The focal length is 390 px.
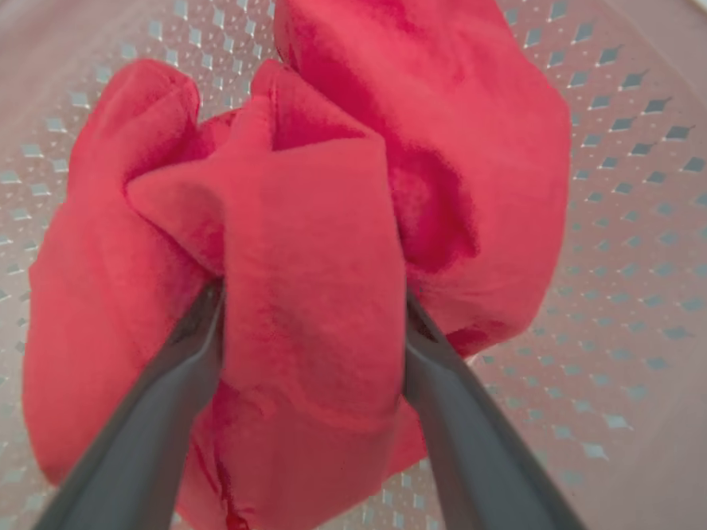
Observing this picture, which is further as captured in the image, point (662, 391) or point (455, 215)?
point (662, 391)

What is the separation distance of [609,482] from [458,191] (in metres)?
0.104

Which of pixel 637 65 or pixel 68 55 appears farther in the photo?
pixel 637 65

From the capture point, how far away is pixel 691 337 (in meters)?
0.131

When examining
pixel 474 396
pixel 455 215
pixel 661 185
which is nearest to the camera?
pixel 474 396

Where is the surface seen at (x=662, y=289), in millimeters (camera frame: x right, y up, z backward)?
(114, -9, -150)

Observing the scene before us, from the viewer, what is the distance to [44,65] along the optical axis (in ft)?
0.362

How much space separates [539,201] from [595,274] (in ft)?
0.326

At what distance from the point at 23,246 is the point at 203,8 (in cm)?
11.4

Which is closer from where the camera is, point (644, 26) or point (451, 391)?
point (451, 391)

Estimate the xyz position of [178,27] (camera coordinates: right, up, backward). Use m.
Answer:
(-0.065, 0.089, -0.136)

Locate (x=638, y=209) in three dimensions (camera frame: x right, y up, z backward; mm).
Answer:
(118, 23, -167)

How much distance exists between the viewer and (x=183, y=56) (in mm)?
145

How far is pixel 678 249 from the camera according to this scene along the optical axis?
0.150m

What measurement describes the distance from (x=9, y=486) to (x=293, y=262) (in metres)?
0.145

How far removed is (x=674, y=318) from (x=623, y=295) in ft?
0.079

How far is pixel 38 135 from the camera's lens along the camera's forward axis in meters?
0.120

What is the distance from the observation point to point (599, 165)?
7.02 inches

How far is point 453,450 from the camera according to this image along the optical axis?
64 mm

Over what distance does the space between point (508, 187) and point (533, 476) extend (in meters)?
0.065

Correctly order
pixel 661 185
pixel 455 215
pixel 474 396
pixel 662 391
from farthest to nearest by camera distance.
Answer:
pixel 661 185 > pixel 662 391 > pixel 455 215 > pixel 474 396

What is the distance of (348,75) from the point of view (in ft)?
0.349

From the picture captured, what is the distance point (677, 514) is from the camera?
0.104 m
